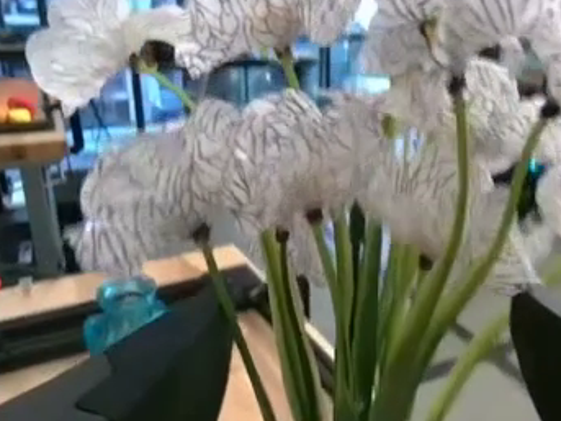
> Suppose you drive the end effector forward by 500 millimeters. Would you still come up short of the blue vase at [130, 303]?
no
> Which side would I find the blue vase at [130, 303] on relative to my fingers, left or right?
left
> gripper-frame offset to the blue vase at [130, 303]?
left 170 millimeters, down 150 millimeters, forward 265 millimeters
